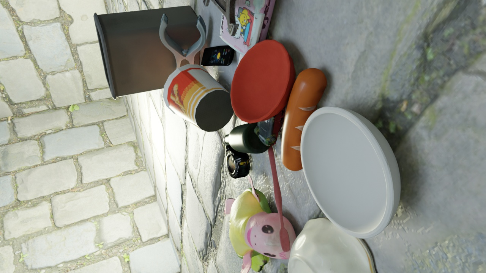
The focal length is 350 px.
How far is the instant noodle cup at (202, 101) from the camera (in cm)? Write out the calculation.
Opposite edges: (171, 73), (224, 125)
Real span ≈ 16.1 cm
Span in the image = √((224 - 171)² + (125 - 73)²) = 74 px
Depth = focal length × real span / span in the image = 350 × 16.1 / 74 = 76.1 cm
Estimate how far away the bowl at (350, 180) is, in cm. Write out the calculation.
Opposite edges: (328, 106), (371, 237)
Real span ≈ 15.5 cm
Span in the image = √((371 - 328)² + (237 - 106)²) = 138 px
Depth = focal length × real span / span in the image = 350 × 15.5 / 138 = 39.3 cm
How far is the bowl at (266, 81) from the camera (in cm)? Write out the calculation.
Opposite edges: (263, 40), (263, 121)
Real span ≈ 11.7 cm
Span in the image = 121 - 40 = 81 px
Depth = focal length × real span / span in the image = 350 × 11.7 / 81 = 50.6 cm
